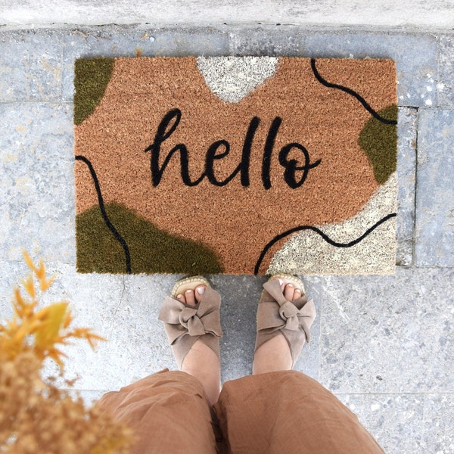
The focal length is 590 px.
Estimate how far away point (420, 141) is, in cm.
110.9
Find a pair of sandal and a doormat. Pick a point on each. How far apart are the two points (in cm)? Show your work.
Pair of sandal: pixel (210, 324), depth ≈ 109.4 cm
Doormat: pixel (235, 166), depth ≈ 110.1 cm
Offset in the image plane ≈ 29.8 cm
Depth offset = 110.1 − 109.4 = 0.7 cm
Distance = √(offset in the image plane² + depth offset²) = √(29.8² + 0.7²) = 29.8 cm
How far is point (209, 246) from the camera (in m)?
1.107
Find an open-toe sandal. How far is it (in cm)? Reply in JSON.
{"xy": [284, 315], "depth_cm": 108.9}
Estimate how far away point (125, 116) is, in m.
1.097
